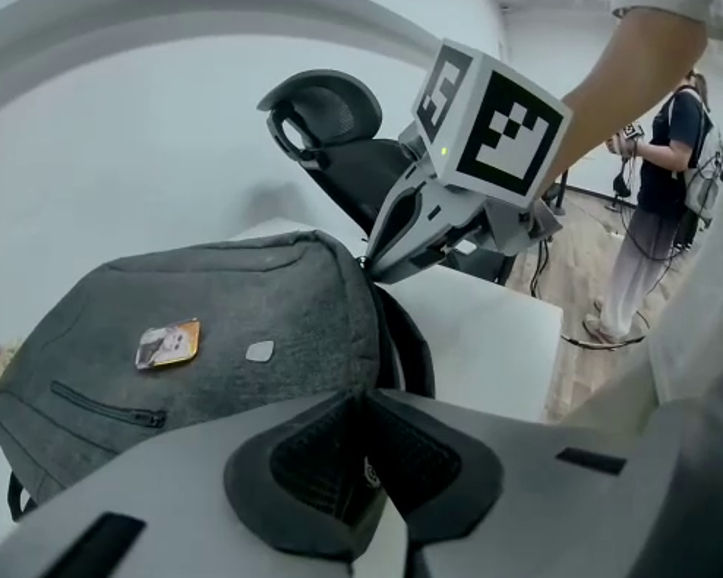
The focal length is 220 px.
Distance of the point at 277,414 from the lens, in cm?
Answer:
7.6 cm.
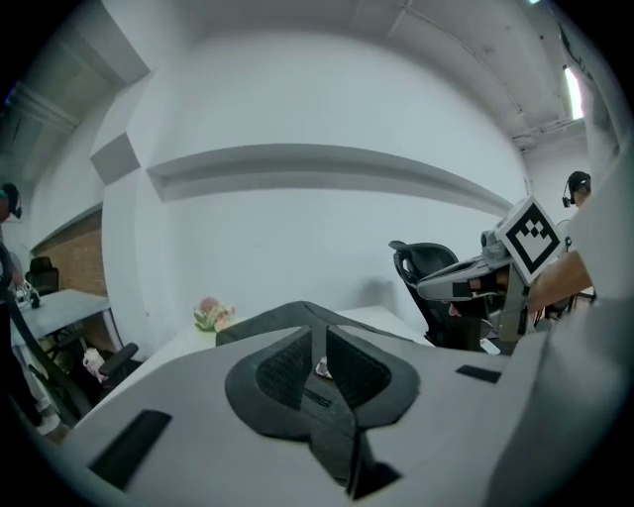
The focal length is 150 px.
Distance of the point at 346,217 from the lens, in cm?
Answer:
77.5 cm.
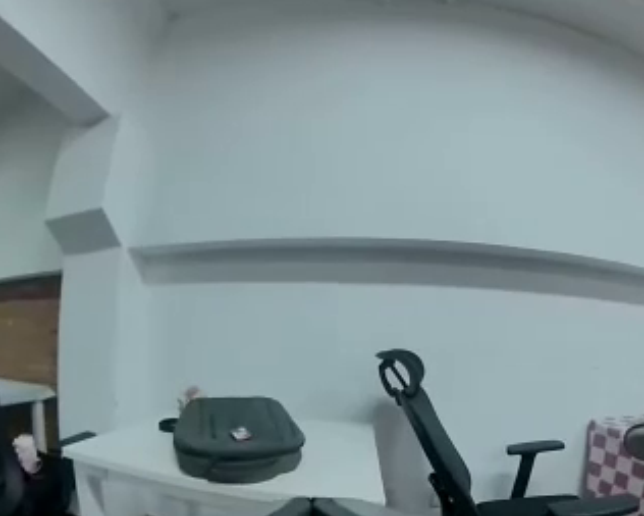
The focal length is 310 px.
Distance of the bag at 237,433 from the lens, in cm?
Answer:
68.9 cm.
